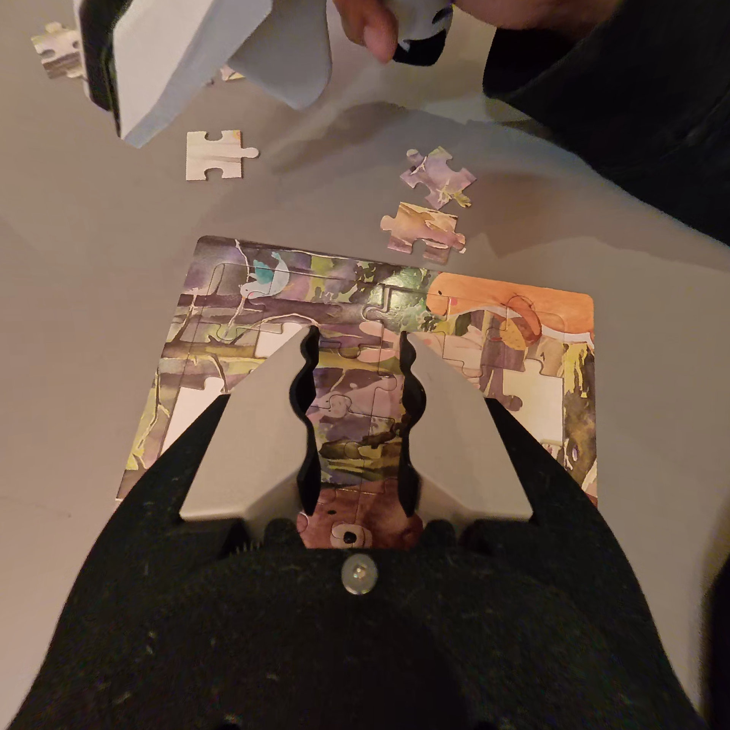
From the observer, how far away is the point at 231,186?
17.5 centimetres

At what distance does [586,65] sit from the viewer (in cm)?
14.9

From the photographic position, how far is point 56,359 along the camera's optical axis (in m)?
0.150

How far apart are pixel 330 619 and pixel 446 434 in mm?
49

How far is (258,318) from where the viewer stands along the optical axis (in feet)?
0.519

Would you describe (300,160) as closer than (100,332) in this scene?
No

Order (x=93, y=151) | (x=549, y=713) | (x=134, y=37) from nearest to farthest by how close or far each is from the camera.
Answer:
(x=549, y=713)
(x=134, y=37)
(x=93, y=151)

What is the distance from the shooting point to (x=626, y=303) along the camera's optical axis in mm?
168

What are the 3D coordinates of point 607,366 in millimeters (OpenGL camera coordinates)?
(126, -1, -159)

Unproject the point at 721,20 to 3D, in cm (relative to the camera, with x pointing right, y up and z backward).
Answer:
(14.9, 14.4, -12.8)

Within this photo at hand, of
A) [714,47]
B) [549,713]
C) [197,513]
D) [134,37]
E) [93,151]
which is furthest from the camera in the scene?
[93,151]

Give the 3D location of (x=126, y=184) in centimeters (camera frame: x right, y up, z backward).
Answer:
(-13.5, 10.2, -17.3)

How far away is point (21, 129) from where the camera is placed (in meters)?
0.178

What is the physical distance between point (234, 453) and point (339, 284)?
11.1cm

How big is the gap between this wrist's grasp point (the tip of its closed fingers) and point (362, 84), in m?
0.170

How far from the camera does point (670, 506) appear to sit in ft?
0.474

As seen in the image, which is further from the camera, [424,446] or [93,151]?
[93,151]

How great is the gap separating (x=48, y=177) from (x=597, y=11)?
0.298m

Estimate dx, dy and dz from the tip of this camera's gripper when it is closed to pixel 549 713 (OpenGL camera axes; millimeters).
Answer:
(23, -57, 115)

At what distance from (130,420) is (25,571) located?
71mm

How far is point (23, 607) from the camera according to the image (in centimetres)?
12.6

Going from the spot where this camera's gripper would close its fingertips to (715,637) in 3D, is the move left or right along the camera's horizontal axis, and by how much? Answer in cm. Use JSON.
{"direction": "right", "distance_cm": 15.1}

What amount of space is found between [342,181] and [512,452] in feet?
0.566

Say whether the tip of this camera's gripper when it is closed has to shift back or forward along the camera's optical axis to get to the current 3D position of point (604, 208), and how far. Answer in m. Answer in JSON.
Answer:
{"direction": "forward", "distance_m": 0.028}

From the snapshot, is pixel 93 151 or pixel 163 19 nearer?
pixel 163 19

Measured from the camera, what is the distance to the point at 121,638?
0.045 meters

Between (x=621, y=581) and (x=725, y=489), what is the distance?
16.1 centimetres
